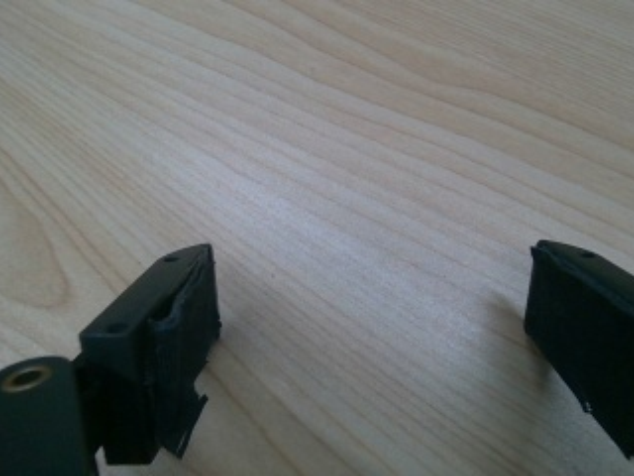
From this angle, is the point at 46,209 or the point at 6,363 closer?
the point at 6,363

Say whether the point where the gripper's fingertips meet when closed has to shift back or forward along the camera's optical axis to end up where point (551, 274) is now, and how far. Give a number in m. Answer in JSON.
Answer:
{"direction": "back", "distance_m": 0.033}

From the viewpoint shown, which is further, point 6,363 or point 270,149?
point 270,149

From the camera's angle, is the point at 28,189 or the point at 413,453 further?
the point at 28,189

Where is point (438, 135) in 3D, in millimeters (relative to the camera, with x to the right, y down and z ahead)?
(38, -32, 133)

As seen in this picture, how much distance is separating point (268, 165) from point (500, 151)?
7.1 centimetres

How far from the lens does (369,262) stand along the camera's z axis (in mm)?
114

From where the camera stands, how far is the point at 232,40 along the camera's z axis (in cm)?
15.9

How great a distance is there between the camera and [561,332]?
77 mm

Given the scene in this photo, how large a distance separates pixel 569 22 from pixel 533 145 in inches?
2.60

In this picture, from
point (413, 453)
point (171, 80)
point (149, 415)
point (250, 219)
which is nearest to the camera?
point (149, 415)

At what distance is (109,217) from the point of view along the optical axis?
123 millimetres

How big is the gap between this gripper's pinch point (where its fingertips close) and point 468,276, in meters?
0.026

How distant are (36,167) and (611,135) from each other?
6.99 inches

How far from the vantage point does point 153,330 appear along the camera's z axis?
0.212 feet

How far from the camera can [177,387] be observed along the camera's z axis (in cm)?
6.9

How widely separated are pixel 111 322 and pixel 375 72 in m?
0.120

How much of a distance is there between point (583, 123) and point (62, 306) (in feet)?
0.526

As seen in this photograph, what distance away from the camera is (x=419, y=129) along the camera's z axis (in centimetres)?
13.4

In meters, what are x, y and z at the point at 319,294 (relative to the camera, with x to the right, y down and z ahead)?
(0.001, 0.014, 0.110)

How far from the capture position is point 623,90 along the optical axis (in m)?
0.140

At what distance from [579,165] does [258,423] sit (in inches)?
4.55

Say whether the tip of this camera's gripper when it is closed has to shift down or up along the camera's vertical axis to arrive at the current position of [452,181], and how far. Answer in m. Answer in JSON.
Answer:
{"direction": "up", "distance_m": 0.023}

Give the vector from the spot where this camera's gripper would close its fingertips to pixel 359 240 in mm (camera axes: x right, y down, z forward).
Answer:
(-2, -6, 5)

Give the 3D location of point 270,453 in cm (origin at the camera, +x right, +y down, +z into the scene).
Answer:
(-1.0, 4.6, 9.3)

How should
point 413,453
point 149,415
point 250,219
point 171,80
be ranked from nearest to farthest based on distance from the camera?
point 149,415
point 413,453
point 250,219
point 171,80

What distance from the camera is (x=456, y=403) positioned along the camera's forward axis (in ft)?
0.314
